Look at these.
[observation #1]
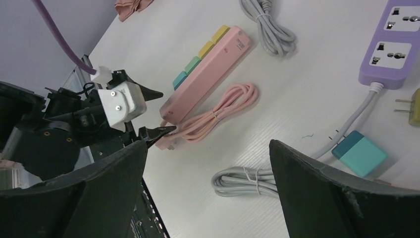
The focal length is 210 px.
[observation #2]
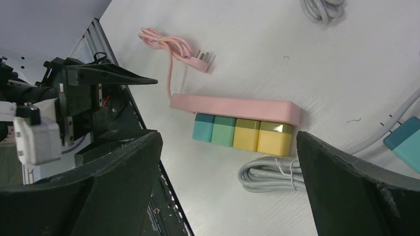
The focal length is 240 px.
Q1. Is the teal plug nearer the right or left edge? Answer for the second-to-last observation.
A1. right

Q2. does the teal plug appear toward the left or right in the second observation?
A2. right

